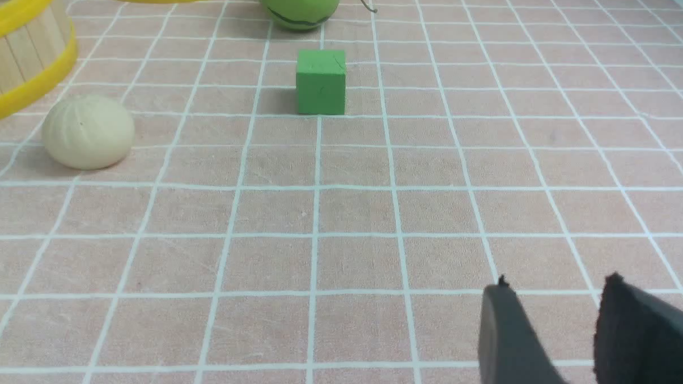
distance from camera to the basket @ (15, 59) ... 35.8 centimetres
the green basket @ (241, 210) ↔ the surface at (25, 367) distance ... not in the image
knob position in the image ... not in this picture
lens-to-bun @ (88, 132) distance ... 30.7 centimetres
